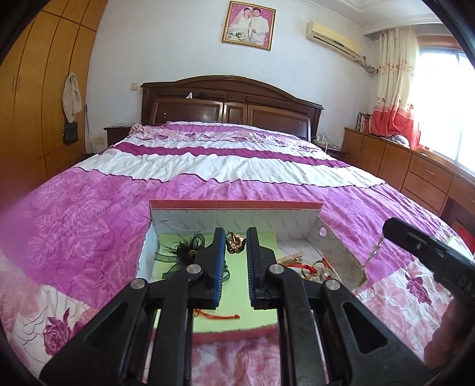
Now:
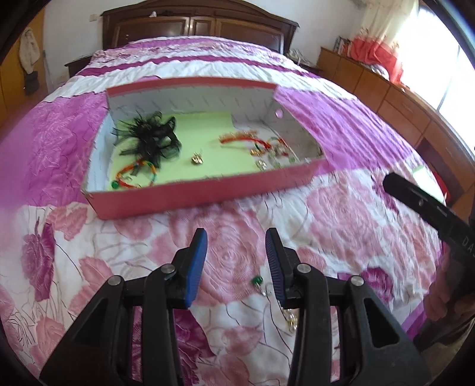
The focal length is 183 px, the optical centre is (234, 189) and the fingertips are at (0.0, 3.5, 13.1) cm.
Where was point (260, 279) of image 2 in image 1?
out of view
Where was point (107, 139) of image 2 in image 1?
[149, 257]
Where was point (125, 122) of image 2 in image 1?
[169, 245]
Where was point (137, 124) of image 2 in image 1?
[184, 248]
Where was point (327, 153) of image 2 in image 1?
[366, 267]
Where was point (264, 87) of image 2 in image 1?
[310, 208]
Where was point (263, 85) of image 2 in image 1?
[309, 205]
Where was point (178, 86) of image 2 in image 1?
[226, 208]
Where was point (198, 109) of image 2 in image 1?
[244, 230]
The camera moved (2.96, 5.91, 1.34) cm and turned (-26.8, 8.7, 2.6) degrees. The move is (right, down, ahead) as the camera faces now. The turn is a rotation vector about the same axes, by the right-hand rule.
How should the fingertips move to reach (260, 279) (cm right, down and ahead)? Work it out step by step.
Match in image 1: out of view, so can't triangulate
Depth by eye ≈ 15.0 cm
Right of the camera ≈ 2.3 cm
Down from the camera ≈ 8.2 cm
Offset = (right, down, depth) - fingertips = (2.3, 8.2, 15.0) - (0.0, 3.5, 13.1) = (2.3, 4.7, 1.9) cm
Between the fingers? no
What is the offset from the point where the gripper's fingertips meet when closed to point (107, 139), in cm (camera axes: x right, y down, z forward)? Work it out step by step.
Match in image 1: (149, 257)
Lens distortion: too large to triangulate
Depth by eye ≈ 19.9 cm
Right of the camera ≈ -17.4 cm
Down from the camera ≈ -6.9 cm
Offset = (right, down, depth) - fingertips = (-17.4, -6.9, 19.9) - (0.0, 3.5, 13.1) = (-17.4, -10.4, 6.8) cm
Between the fingers? no
